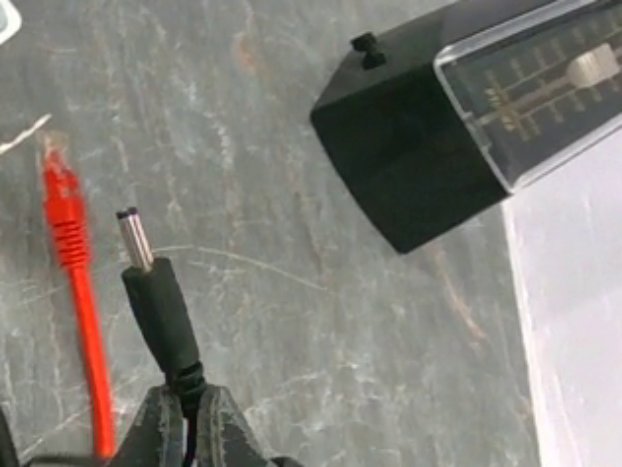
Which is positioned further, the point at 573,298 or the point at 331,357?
the point at 573,298

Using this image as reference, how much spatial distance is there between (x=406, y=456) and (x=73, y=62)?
0.762 ft

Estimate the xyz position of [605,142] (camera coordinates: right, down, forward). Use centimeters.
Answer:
(19.0, -5.8, 59.3)

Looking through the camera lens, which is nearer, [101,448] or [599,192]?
[101,448]

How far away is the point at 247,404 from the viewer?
0.32m

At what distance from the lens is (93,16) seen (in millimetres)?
324

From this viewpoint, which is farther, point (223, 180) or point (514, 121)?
point (514, 121)

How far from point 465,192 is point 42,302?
238mm

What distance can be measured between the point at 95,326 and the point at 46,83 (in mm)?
89

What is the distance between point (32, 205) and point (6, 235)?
0.054ft

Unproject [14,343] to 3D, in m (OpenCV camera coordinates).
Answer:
(-0.089, 0.033, 0.244)

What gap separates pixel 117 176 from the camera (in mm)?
305

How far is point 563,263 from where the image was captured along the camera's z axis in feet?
1.91

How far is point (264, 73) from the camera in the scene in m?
0.41

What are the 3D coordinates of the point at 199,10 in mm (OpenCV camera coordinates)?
(-51, -98, 384)

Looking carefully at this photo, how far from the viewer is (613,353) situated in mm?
540

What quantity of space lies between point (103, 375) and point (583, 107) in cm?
25.9

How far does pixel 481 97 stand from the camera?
1.364 ft

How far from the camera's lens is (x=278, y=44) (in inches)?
16.95

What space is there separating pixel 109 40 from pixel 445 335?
0.812 feet

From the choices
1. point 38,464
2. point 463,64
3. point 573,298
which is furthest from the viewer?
point 573,298

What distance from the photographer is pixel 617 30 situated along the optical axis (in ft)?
1.28

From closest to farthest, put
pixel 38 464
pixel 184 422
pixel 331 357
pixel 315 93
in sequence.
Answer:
pixel 184 422 < pixel 38 464 < pixel 331 357 < pixel 315 93
